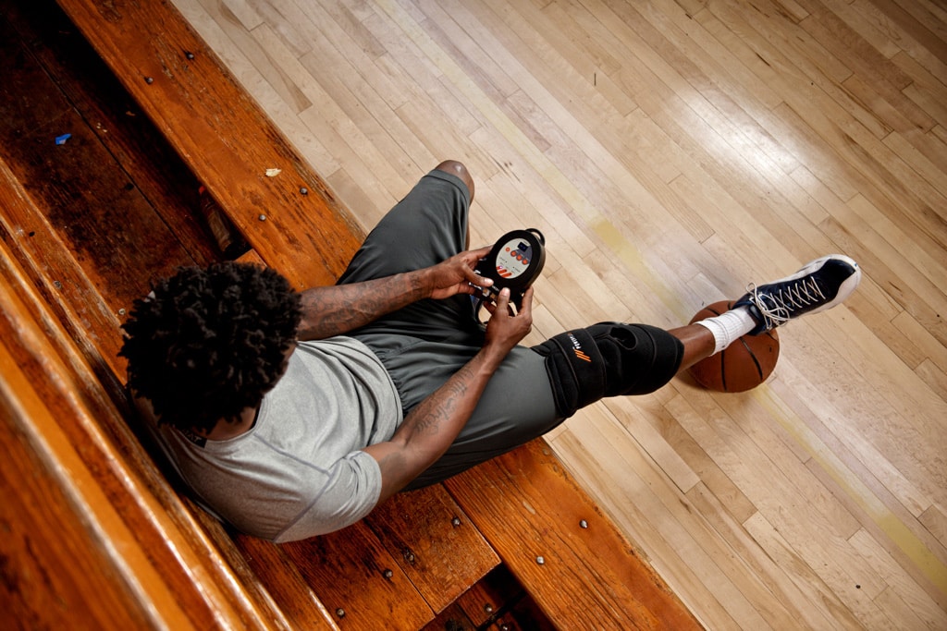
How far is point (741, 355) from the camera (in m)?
1.935
